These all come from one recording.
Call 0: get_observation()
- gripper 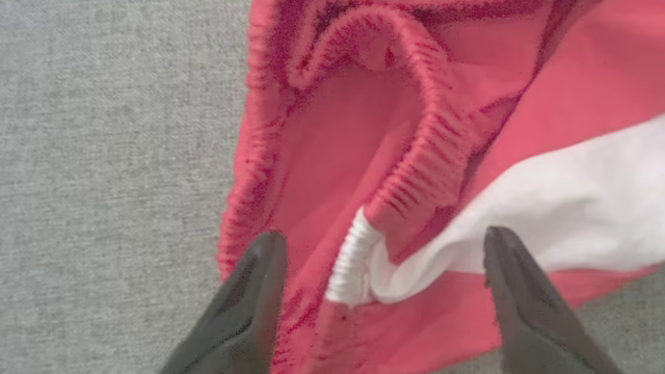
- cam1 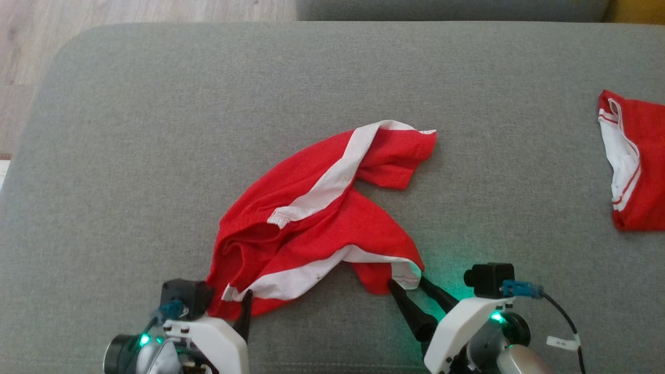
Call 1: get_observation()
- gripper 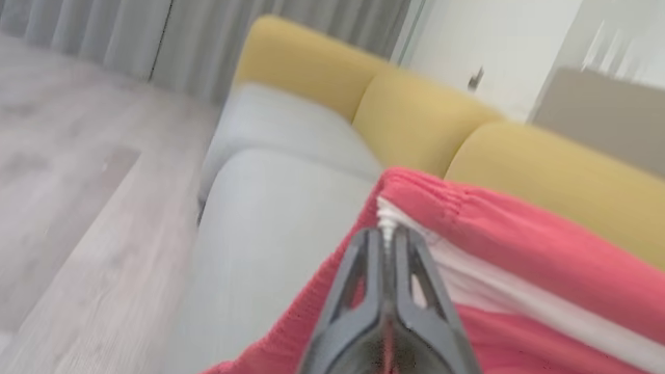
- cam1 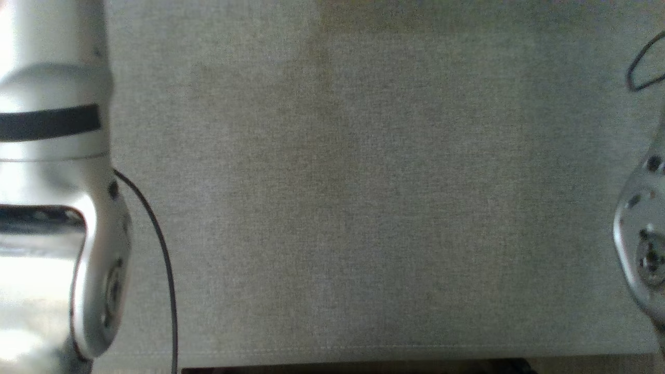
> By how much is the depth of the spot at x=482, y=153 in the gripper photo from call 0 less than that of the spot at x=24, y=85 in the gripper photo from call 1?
90.2 inches.
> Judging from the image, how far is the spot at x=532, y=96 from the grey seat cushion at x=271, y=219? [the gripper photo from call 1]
About 47.5 inches.
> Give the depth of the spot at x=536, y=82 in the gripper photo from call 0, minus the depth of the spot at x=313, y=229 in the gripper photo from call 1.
-32.1 inches.
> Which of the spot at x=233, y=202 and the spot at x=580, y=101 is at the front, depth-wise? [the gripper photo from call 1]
The spot at x=233, y=202.
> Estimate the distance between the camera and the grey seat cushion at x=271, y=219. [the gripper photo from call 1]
About 37.0 inches.
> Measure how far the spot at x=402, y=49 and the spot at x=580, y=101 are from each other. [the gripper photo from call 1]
About 78.6 inches.
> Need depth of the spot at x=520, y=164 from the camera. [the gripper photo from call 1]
About 46.1 inches.
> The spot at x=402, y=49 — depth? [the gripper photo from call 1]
About 131.7 inches.
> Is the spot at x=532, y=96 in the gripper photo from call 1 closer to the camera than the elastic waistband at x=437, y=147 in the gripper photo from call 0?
No.
